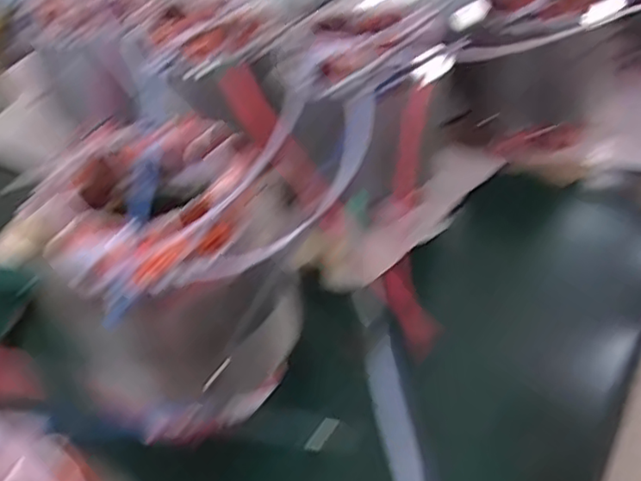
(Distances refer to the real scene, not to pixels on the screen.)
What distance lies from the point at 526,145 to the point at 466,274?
180 mm

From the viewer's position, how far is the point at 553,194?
647mm

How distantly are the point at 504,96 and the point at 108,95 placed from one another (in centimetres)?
48.6

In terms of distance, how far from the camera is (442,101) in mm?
742

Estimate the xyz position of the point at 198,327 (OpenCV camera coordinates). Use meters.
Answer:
(-0.074, 0.052, 0.380)

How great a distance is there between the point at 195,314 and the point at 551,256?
1.266 feet

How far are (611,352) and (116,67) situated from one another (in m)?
0.631

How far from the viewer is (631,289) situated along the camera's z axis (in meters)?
0.558

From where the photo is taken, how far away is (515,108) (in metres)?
0.723

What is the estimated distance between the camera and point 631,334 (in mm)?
513

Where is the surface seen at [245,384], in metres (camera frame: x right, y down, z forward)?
(-0.055, 0.105, 0.459)

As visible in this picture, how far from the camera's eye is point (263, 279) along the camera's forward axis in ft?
1.241

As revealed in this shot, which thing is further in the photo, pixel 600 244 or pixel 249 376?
pixel 600 244

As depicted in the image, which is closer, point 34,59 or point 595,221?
point 595,221

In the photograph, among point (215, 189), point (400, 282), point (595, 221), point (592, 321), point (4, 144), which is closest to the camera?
point (215, 189)

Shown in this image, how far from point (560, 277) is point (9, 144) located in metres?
0.716

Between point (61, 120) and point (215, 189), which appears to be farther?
point (61, 120)

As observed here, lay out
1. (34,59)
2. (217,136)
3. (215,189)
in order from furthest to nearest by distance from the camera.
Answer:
(34,59), (217,136), (215,189)

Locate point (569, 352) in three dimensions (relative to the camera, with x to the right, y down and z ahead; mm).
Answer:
(219, 98, 553)

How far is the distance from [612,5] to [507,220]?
28.9cm

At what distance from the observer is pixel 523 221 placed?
0.639 metres

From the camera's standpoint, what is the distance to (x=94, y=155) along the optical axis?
0.412 meters

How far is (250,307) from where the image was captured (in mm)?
379
